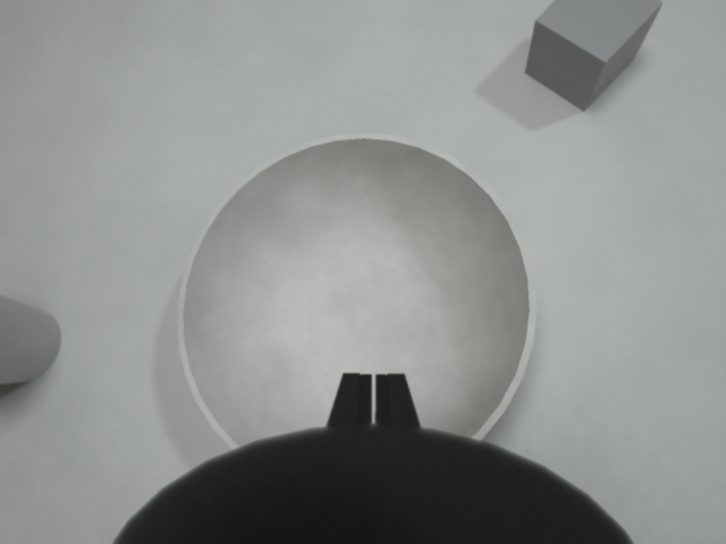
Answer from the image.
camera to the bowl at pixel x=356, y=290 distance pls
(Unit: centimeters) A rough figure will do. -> 27 cm.
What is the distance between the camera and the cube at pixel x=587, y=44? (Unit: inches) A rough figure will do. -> 10 in.
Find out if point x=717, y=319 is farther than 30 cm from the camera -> No.
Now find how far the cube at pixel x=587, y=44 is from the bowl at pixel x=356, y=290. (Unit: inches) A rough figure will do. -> 7 in.
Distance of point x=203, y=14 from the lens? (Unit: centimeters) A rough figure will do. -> 35 cm.
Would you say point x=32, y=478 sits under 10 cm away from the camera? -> No.
